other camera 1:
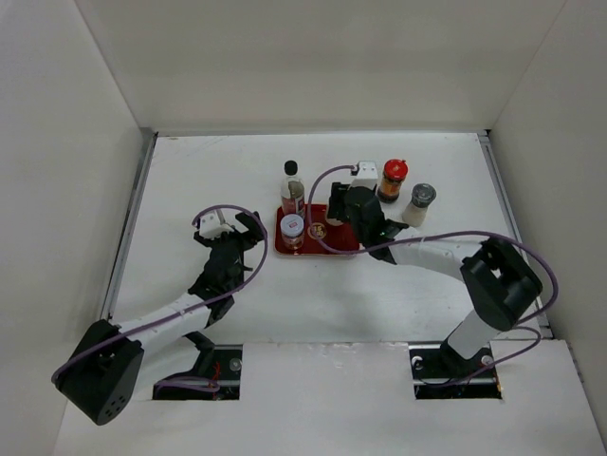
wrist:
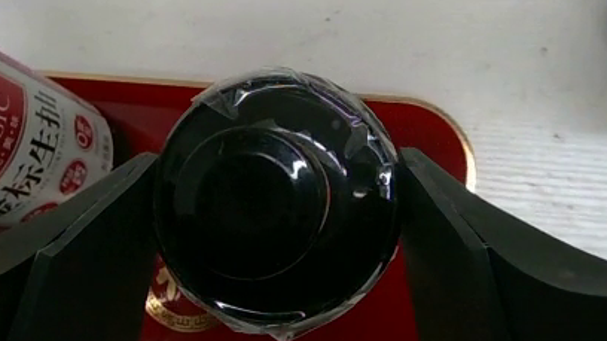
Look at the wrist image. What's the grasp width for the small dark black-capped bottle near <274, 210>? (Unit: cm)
5.7cm
